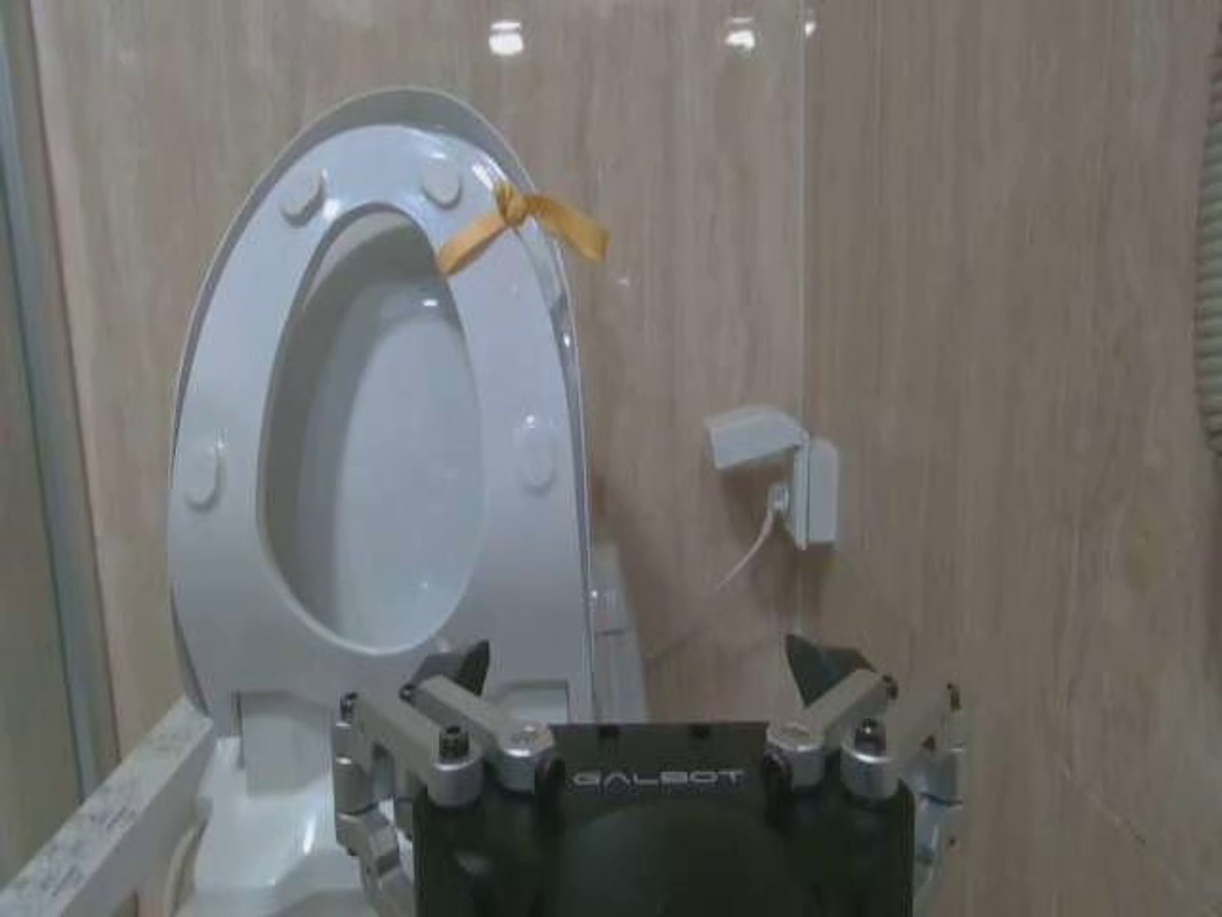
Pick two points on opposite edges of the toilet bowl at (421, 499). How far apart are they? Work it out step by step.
Real size ~ 36.4 cm
Endpoints: (169, 509), (585, 493)
Apparent size = sqrt((585 - 169)**2 + (509 - 493)**2) = 416 px
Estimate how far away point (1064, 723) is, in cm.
37.8
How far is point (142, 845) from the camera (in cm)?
53.9
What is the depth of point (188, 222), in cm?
87.4
